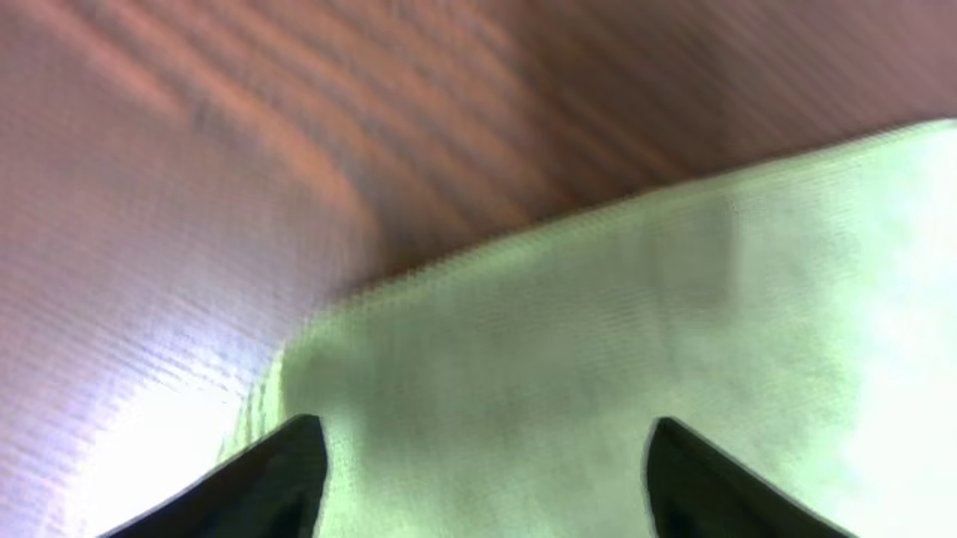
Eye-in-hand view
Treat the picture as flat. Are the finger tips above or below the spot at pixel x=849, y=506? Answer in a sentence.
The finger tips appear above the spot at pixel x=849, y=506 in the picture.
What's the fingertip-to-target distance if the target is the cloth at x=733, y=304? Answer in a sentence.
The cloth lies roughly 11.2cm from the fingertips.
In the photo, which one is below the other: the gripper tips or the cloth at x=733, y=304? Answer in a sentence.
In the photo, the gripper tips are below the cloth at x=733, y=304.
